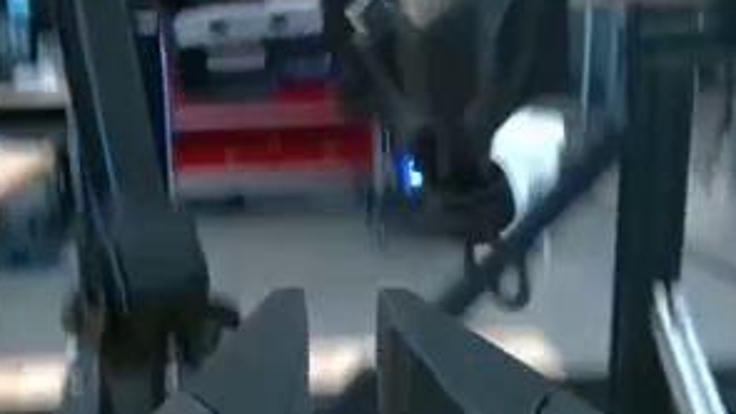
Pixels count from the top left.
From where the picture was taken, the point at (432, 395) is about 83 millimetres away.
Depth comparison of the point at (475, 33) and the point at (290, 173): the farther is the point at (290, 173).
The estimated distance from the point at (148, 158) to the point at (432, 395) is 462 millimetres.
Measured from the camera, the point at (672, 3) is 255 millimetres away.
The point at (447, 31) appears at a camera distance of 222 millimetres.
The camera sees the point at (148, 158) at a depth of 516 millimetres.
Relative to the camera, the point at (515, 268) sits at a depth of 561 millimetres.
